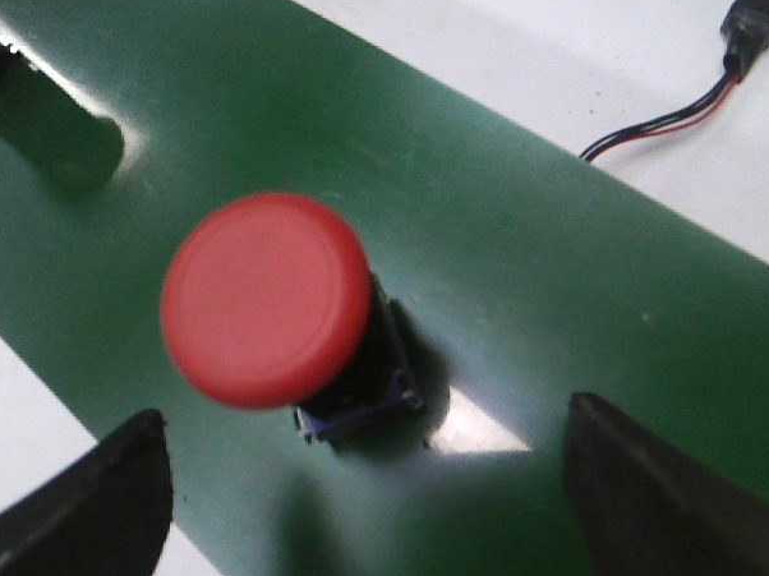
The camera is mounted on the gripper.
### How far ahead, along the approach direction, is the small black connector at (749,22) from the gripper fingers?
About 16.6 cm

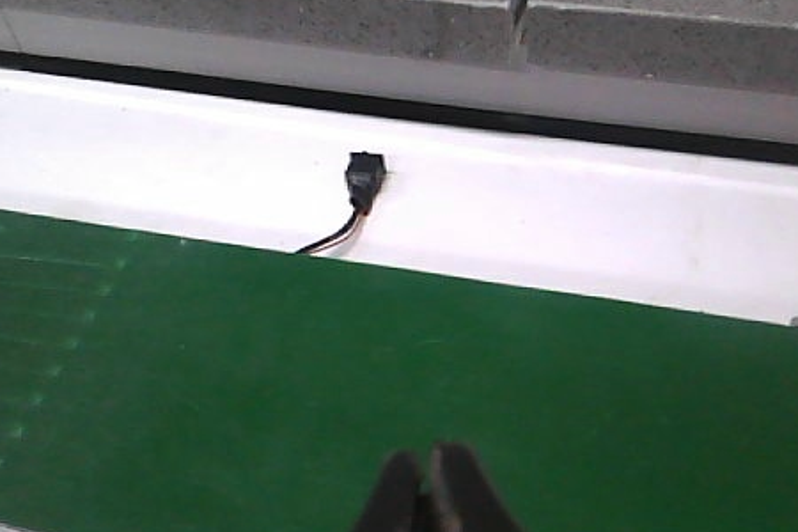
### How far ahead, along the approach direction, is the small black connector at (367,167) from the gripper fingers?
About 39.9 cm

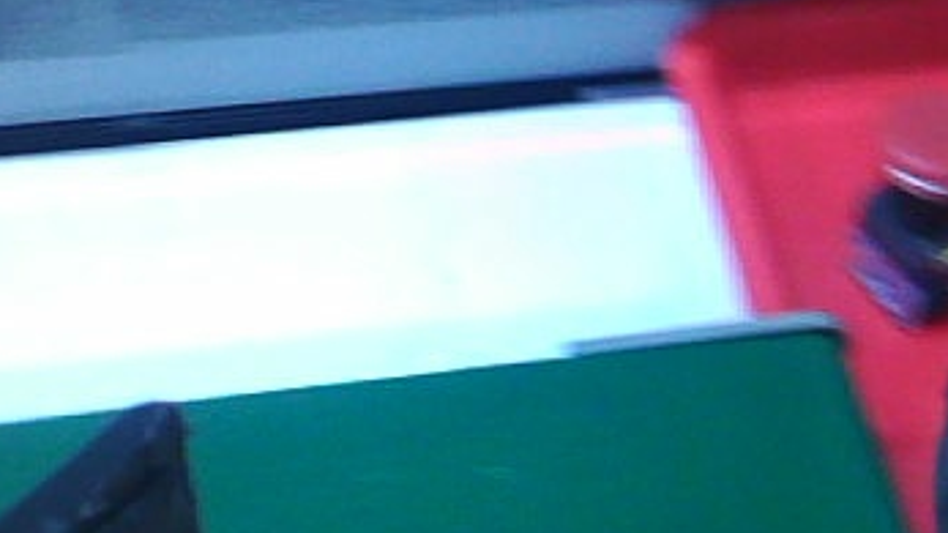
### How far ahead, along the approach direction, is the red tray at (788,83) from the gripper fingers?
About 40.7 cm

